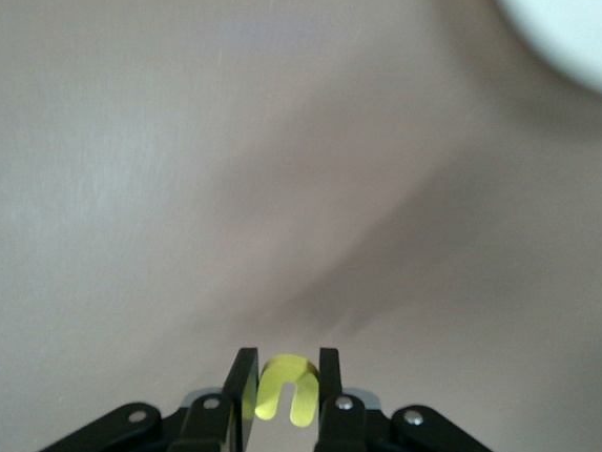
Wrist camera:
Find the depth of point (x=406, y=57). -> 19.3 cm
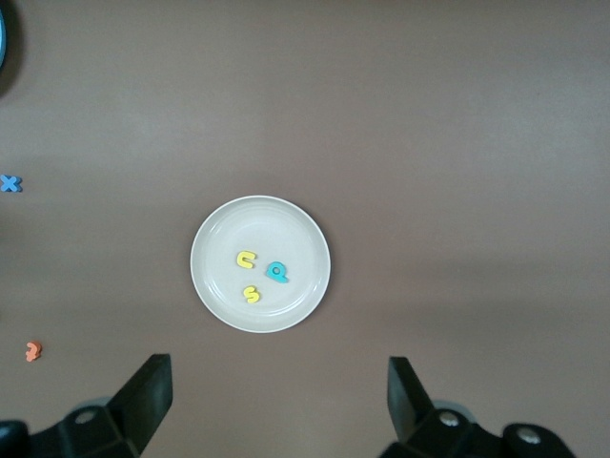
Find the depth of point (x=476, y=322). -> 54.5 cm
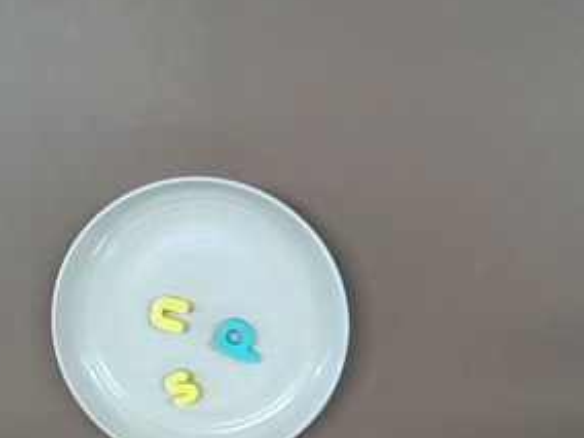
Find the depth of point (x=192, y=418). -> 55.4 cm
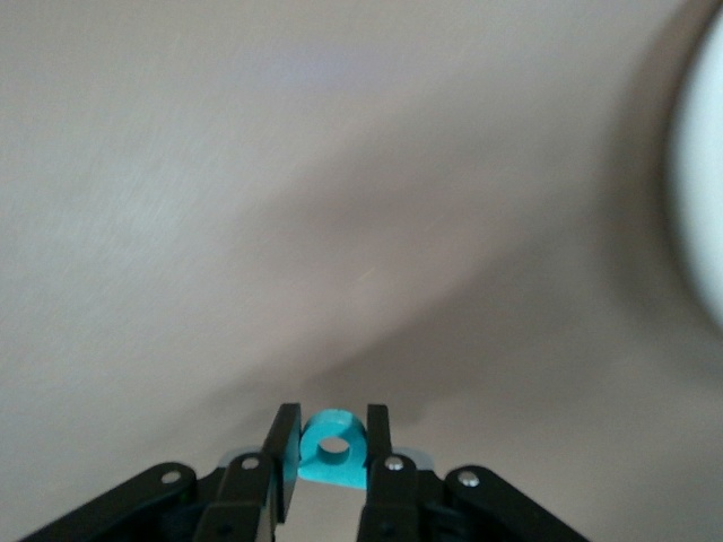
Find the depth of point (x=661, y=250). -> 18.7 cm
